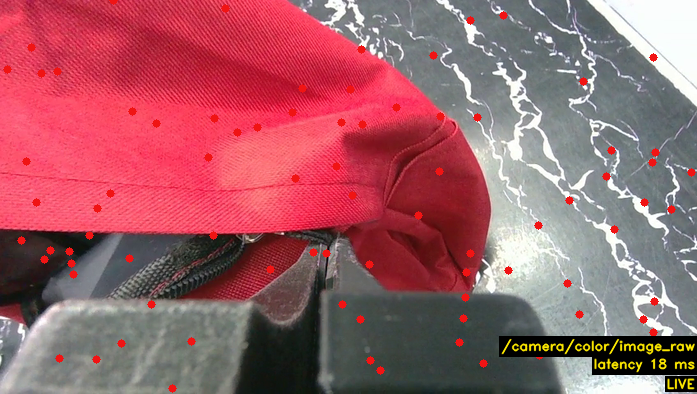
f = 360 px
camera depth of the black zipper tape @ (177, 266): 145 mm
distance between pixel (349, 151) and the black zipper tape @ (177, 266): 85 mm
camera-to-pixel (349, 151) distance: 140 mm
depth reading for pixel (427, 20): 443 mm
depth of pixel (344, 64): 149 mm
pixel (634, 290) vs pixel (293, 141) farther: pixel (634, 290)
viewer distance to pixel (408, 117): 152 mm
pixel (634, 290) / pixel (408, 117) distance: 261 mm
